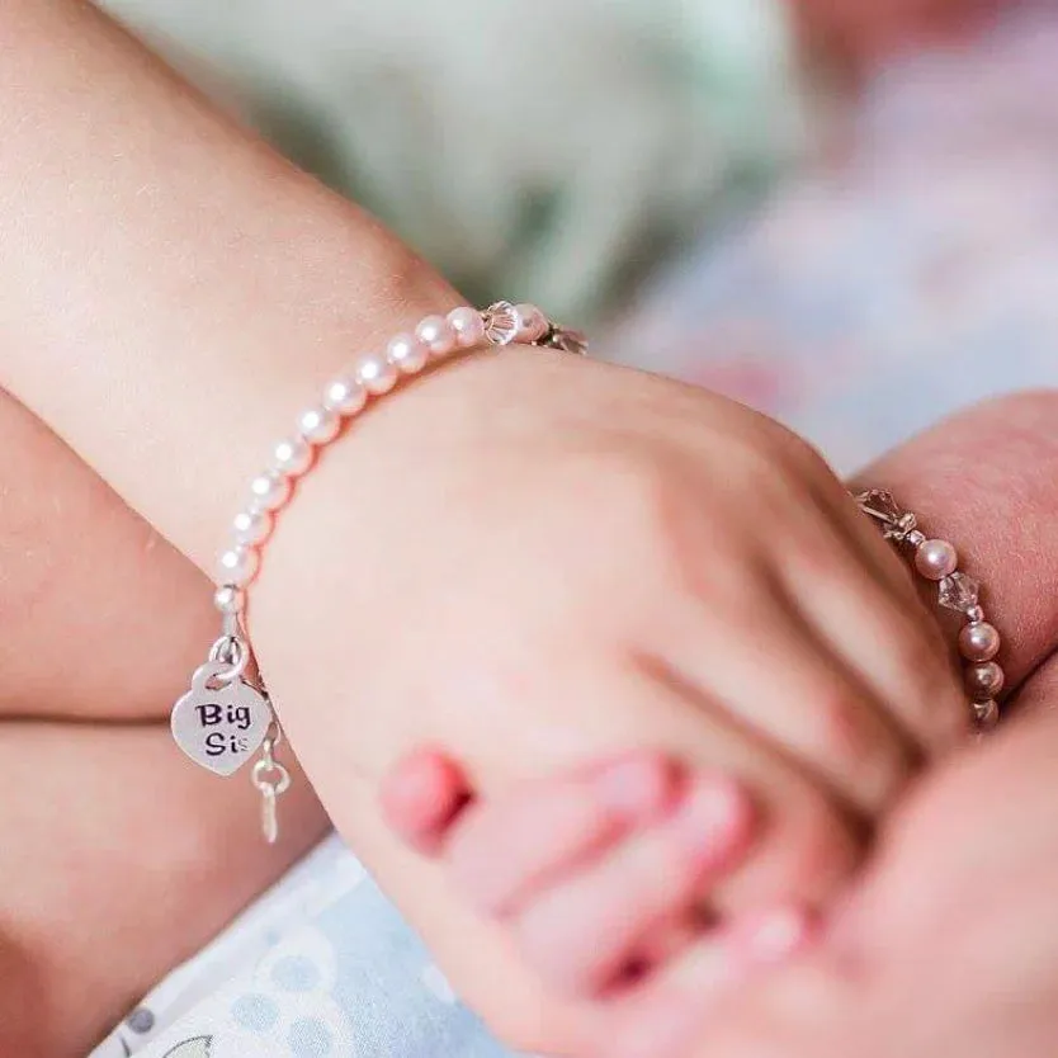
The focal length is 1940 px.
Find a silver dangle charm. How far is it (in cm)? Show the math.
Position in the image: (222, 712)
Edges: (216, 774), (230, 636)
Size in pixels = sqrt((230 - 216)**2 + (774 - 636)**2) = 139 px
Actual size ~ 1.5 cm
Depth = focal length * actual size / size in pixels = 1940 * 1.5 / 139 = 20.9 cm
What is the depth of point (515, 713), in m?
0.176
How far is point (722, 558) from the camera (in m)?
0.184
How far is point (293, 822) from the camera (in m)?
0.267
